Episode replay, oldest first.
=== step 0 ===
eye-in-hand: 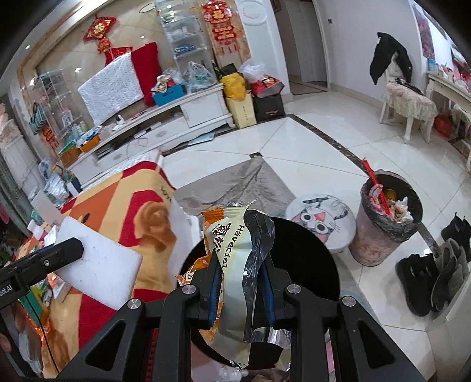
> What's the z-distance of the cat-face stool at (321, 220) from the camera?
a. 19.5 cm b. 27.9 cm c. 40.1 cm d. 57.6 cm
d
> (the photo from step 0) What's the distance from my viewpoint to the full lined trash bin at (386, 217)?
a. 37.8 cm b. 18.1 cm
a
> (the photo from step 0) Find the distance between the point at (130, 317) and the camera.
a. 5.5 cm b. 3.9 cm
a
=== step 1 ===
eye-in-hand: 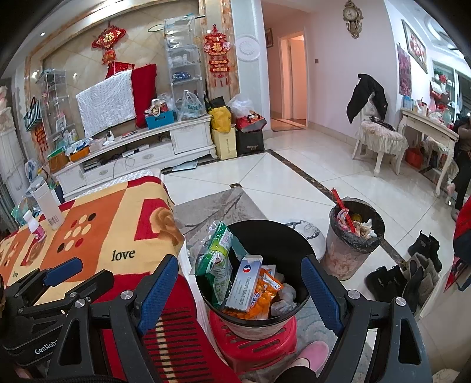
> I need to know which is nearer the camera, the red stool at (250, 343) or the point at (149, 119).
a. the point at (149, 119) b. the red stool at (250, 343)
b
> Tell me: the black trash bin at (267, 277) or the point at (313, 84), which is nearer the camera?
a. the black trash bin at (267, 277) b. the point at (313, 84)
a
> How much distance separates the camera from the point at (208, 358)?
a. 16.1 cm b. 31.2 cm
a
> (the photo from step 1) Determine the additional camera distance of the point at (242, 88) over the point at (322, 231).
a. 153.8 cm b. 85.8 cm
b
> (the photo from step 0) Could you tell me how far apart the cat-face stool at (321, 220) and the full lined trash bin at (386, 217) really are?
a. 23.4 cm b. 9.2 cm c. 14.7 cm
a
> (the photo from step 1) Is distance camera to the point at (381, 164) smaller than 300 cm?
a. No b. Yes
b
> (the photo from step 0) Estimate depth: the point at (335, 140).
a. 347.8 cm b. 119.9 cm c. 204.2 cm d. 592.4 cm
b
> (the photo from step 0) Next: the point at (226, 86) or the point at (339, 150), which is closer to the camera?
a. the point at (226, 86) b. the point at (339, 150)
b
